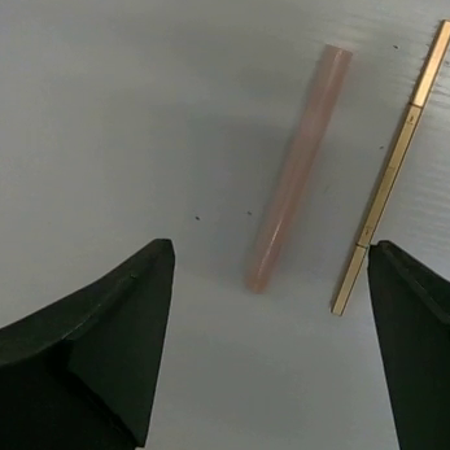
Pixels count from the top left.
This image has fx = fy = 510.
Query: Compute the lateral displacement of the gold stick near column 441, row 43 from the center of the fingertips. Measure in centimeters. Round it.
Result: 8 right
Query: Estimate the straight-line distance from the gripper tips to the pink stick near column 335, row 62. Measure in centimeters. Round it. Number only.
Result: 12
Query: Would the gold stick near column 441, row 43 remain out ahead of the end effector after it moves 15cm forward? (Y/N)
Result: N
